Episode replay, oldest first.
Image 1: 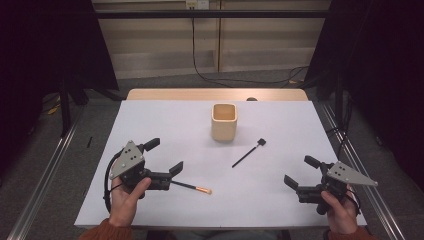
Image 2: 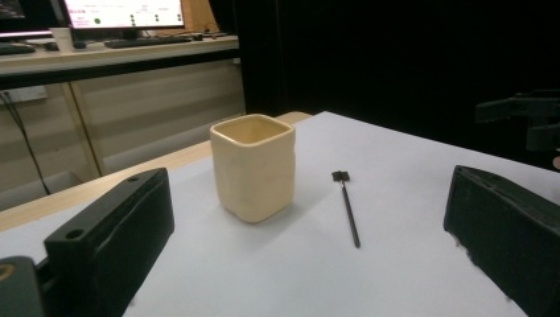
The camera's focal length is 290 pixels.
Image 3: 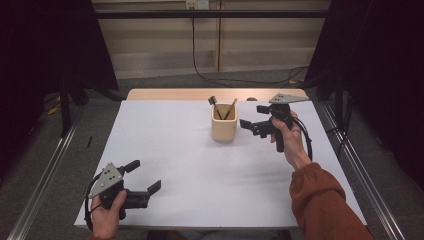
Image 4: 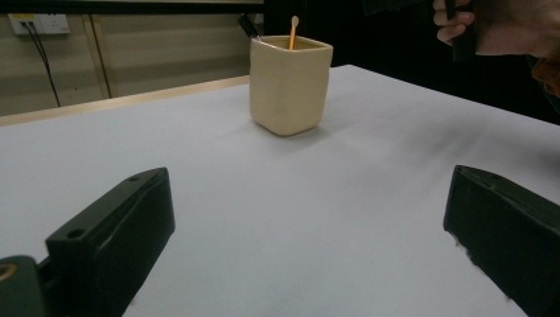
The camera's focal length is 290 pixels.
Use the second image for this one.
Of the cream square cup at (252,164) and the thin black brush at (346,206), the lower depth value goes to the cream square cup.
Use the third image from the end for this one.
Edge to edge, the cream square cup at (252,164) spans 9.5 cm.
